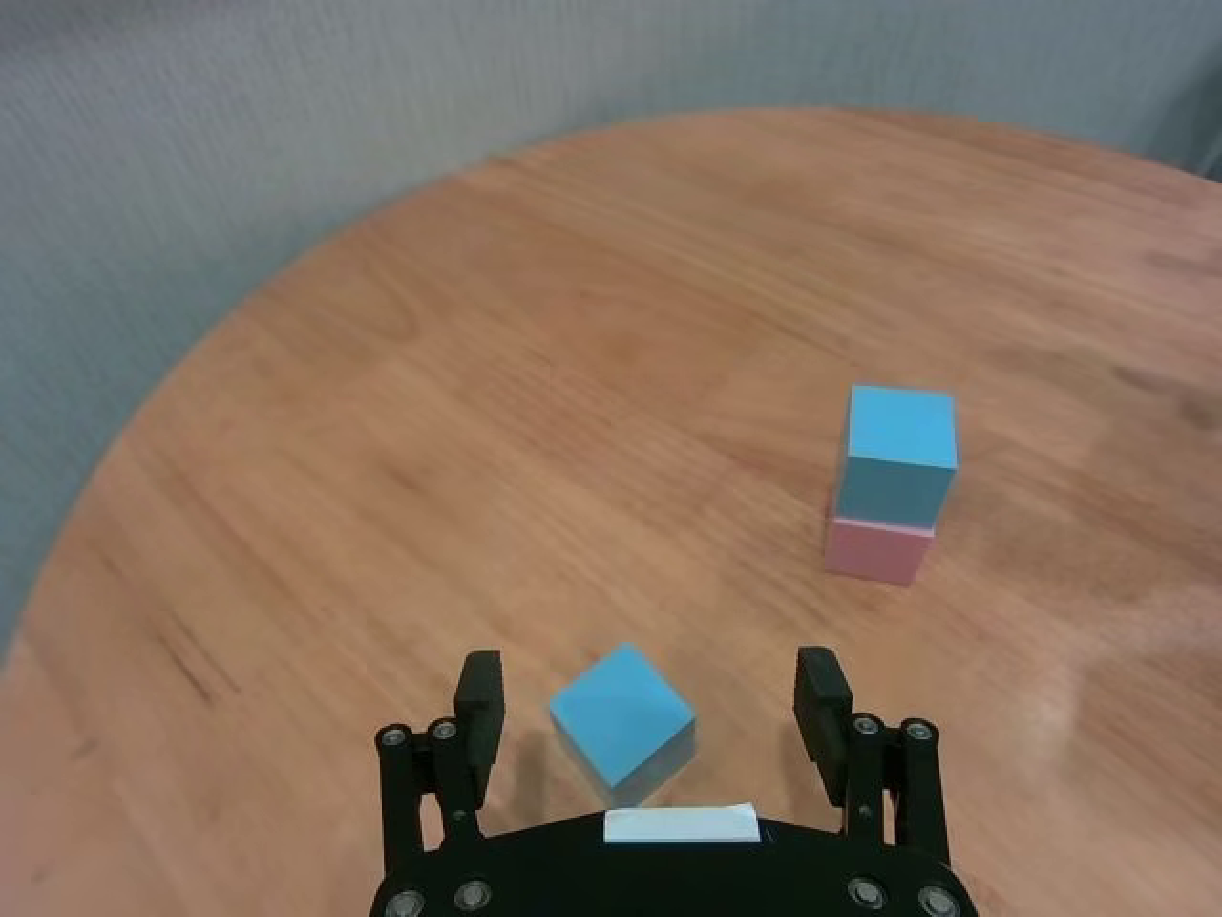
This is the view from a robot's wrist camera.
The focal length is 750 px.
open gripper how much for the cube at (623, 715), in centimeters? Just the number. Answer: 3.2
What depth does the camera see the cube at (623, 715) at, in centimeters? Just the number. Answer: 20.3
